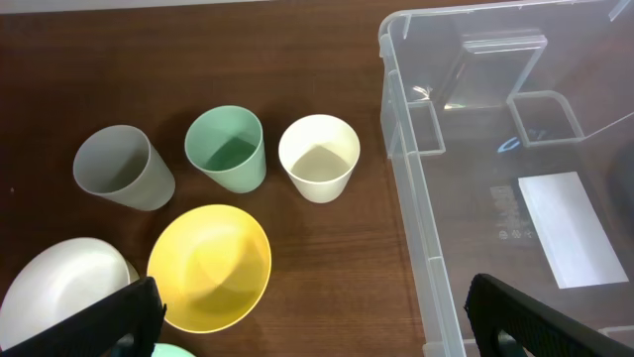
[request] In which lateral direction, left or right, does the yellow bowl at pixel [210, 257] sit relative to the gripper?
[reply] Left.
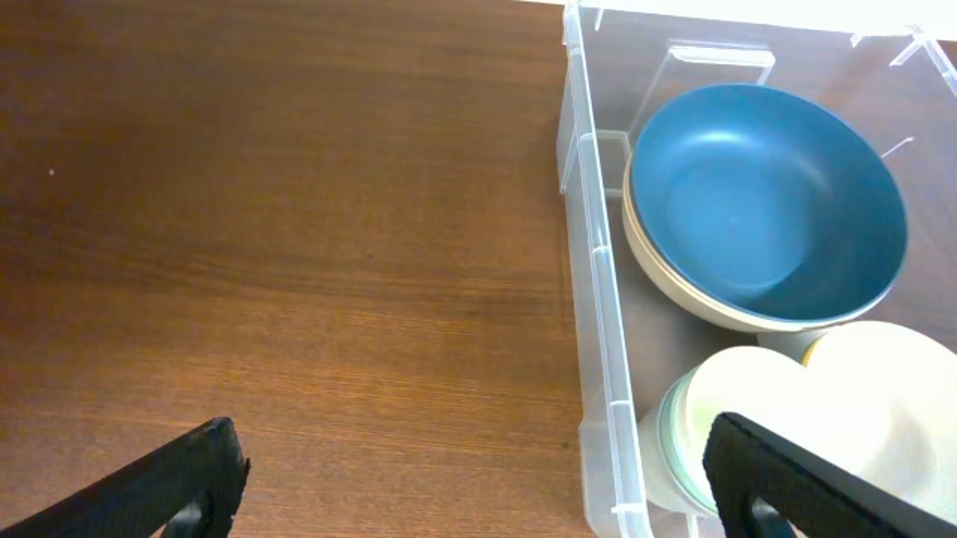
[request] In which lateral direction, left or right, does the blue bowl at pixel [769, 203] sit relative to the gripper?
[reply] Right.
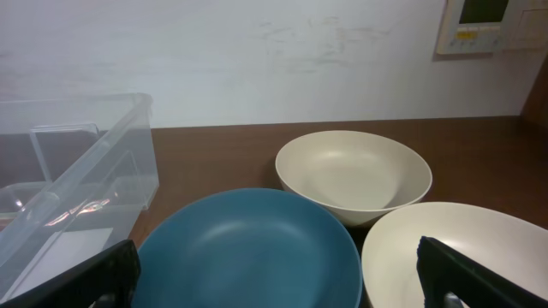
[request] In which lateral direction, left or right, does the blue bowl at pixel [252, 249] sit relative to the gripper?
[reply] Left.
